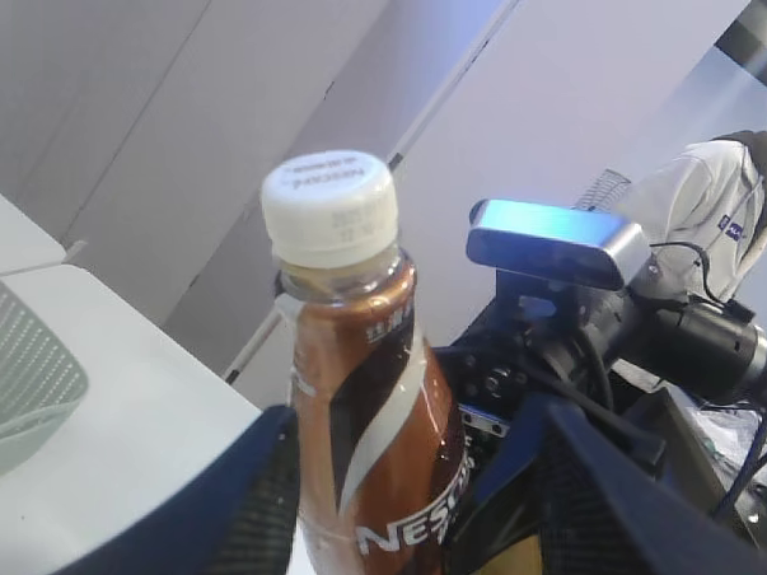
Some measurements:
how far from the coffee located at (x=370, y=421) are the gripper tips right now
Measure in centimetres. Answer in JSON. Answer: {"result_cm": 3.4}
